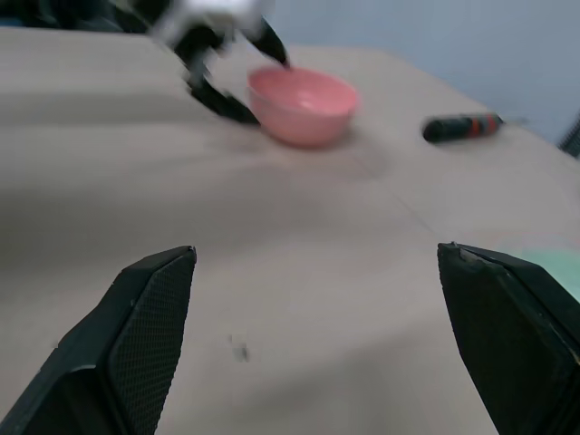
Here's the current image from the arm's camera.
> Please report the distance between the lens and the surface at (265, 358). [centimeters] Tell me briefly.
Depth: 20.3 centimetres.
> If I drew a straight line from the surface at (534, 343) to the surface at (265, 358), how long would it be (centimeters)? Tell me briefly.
About 16.3 centimetres apart.
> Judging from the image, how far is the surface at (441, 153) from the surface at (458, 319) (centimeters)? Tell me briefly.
Around 42.2 centimetres, point to point.
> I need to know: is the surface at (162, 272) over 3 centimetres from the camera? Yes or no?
yes
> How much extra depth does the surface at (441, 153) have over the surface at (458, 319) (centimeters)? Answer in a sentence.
My estimate is 37.5 centimetres.
